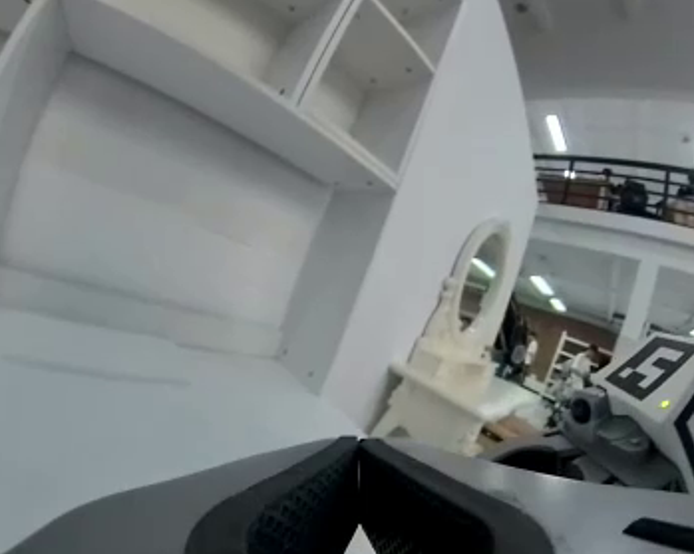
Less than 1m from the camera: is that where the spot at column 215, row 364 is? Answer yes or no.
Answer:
yes
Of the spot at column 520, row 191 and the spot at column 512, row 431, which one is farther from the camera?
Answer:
Given the spot at column 512, row 431 and the spot at column 520, row 191, the farther one from the lens is the spot at column 520, row 191.
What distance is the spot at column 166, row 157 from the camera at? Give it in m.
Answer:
The range from the camera to the spot at column 166, row 157 is 0.554m.
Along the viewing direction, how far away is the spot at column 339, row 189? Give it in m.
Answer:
The camera is separated from the spot at column 339, row 189 by 0.803m.
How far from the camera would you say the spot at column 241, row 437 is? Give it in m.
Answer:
The camera sees the spot at column 241, row 437 at a depth of 0.402m.
